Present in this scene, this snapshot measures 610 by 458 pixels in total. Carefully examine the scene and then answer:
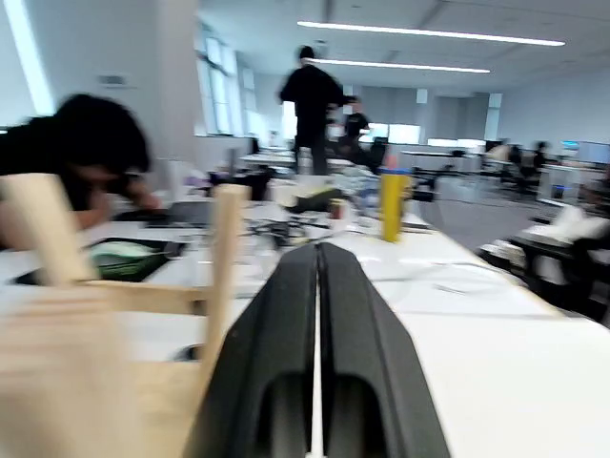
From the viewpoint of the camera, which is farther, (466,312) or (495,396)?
(466,312)

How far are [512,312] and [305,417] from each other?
1.904ft

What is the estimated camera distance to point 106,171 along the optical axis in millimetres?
873

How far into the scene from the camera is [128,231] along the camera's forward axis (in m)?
0.882

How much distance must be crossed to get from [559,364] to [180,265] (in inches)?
27.40

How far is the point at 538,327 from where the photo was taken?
46.6 centimetres

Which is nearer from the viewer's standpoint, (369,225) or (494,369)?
(494,369)

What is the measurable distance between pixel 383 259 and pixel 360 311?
0.695m

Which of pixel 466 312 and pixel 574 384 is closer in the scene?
pixel 574 384

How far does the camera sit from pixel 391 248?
811 millimetres

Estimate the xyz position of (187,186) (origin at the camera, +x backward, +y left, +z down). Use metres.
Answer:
(-1.289, 0.542, -0.251)

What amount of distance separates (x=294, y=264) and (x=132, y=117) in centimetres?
107.9

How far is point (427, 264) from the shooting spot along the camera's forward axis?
70.8cm

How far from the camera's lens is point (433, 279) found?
2.070 feet

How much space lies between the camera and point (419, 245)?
847 millimetres

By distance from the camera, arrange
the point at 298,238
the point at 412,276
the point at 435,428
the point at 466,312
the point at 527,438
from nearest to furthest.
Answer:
the point at 435,428 < the point at 527,438 < the point at 466,312 < the point at 412,276 < the point at 298,238

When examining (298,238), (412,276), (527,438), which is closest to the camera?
(527,438)

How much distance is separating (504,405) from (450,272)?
1.228ft

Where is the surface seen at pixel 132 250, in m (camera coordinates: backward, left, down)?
(-0.664, 0.404, 0.017)

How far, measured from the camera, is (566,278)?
3.958ft

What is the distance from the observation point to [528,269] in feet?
4.049

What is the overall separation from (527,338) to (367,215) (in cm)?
69.0

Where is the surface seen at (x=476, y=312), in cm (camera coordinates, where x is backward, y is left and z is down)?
(-50.8, -29.2, 12.2)
